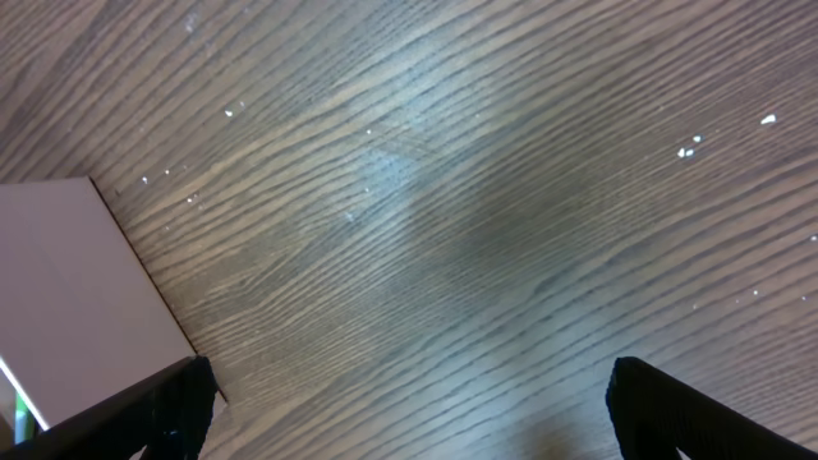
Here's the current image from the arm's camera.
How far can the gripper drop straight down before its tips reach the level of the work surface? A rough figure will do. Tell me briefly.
I'd estimate 17 centimetres.

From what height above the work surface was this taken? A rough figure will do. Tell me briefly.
It's 25 centimetres up.

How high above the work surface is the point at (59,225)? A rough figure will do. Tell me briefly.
It's 4 centimetres up.

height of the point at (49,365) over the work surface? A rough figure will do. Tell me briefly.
It's 9 centimetres up.

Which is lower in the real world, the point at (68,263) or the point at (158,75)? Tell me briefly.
The point at (158,75) is lower.

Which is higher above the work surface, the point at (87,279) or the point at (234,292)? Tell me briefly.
The point at (87,279) is higher.

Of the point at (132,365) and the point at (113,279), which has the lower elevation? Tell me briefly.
The point at (113,279) is lower.

